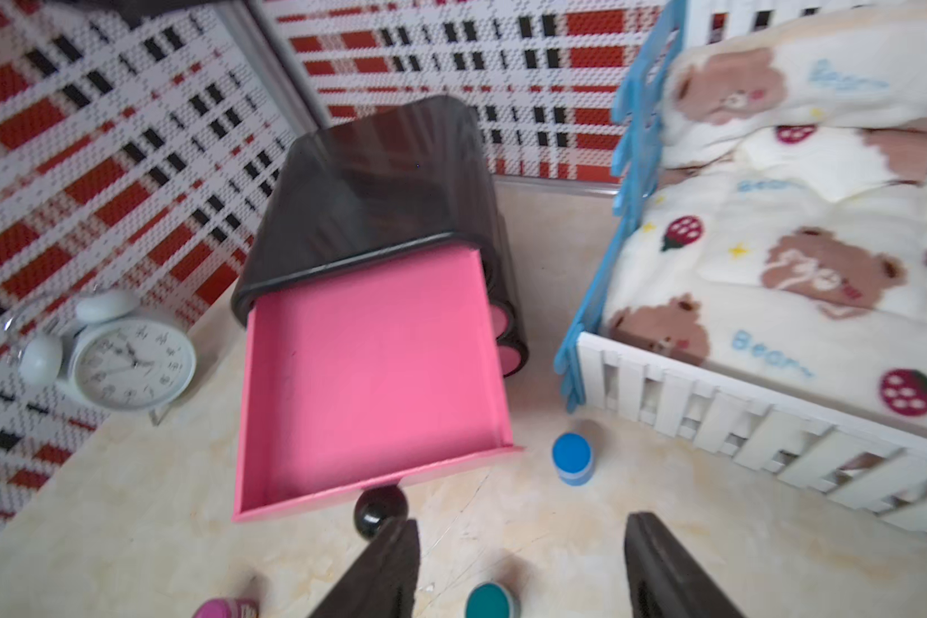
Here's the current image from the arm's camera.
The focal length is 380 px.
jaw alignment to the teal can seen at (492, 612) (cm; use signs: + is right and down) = (-2, 19)
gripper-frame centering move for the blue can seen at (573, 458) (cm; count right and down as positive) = (4, 13)
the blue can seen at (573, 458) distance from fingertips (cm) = 21
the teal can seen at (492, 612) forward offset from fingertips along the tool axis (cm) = 9
